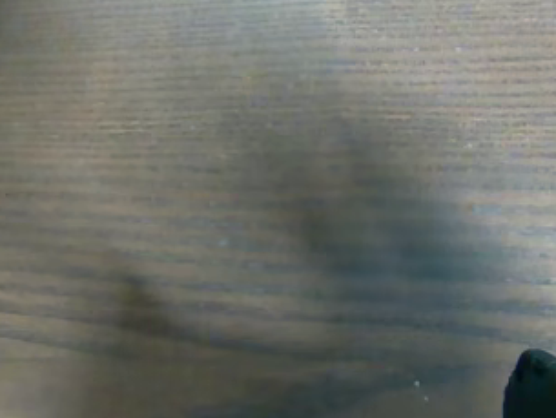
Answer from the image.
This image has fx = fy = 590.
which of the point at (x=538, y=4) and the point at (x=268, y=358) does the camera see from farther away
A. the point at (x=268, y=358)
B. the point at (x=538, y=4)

B

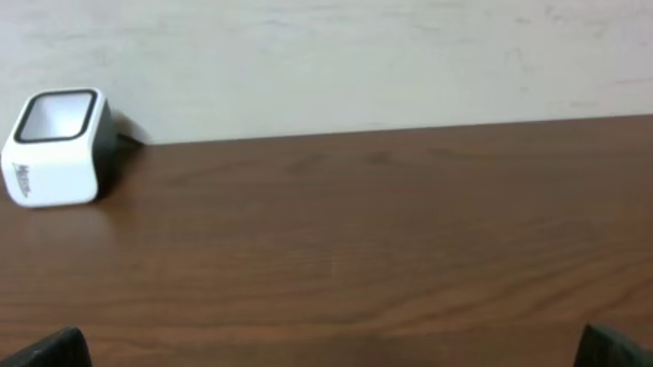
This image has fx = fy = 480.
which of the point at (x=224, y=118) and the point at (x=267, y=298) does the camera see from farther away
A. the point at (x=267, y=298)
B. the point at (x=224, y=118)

B

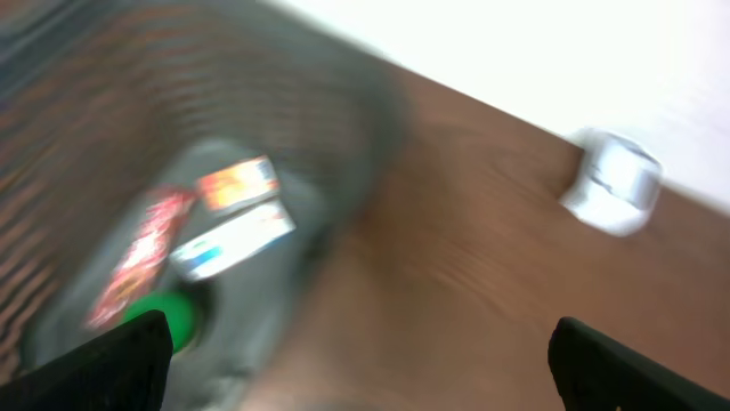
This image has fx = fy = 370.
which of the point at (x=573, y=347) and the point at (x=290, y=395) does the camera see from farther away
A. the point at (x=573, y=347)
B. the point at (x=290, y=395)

B

